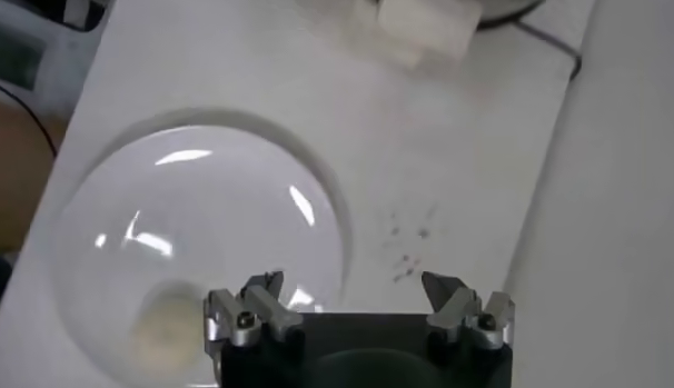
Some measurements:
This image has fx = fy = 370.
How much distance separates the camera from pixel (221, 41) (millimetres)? 434 mm
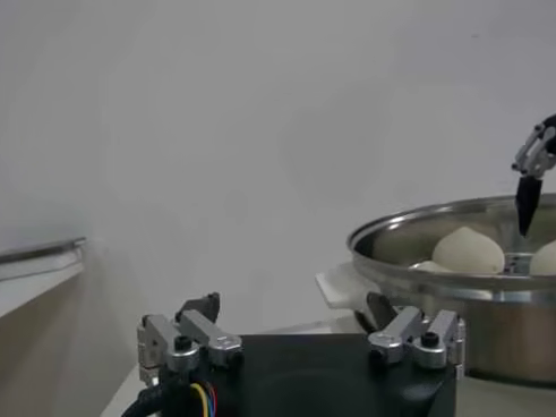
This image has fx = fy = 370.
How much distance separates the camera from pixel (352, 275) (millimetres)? 338 mm
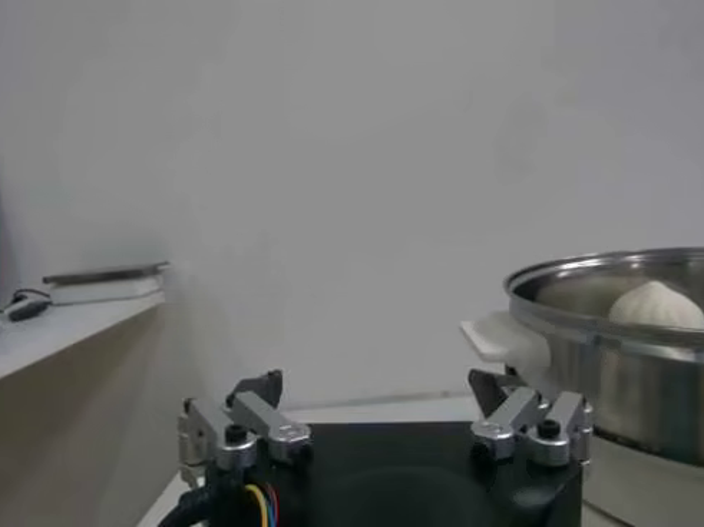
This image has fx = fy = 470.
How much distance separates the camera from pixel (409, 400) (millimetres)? 697 mm
